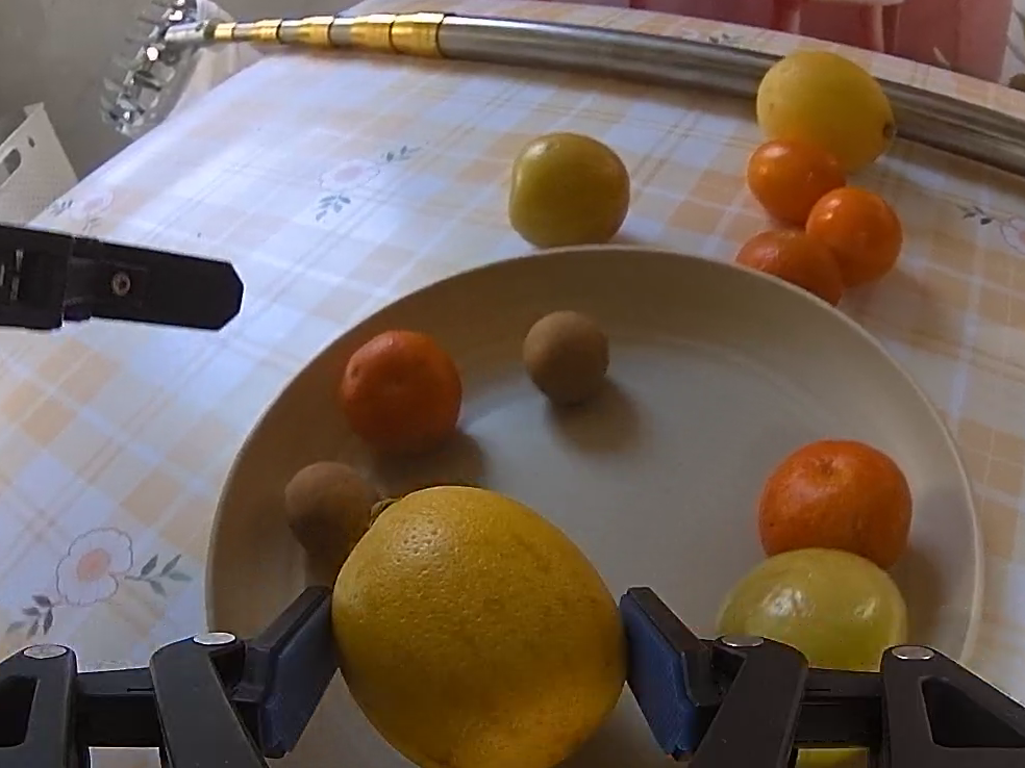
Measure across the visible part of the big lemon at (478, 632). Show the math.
Actual size ~ 4.3 cm
Edges: (394, 746), (557, 528)
Size in the image = sqrt((557 - 394)**2 + (746 - 528)**2) = 272 px
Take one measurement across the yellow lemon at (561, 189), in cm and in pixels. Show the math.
Actual size ~ 4.3 cm
Edges: (510, 189), (629, 189)
Size in the image = 629 - 510 = 119 px
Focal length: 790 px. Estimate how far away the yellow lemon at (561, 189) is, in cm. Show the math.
Depth = focal length * actual size / size in the image = 790 * 4.3 / 119 = 28.5 cm
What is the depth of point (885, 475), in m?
0.167
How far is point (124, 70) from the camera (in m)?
0.646
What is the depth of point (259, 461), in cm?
21.4
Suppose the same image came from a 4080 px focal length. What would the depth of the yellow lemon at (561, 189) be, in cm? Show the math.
Depth = focal length * actual size / size in the image = 4080 * 4.3 / 119 = 147.4 cm
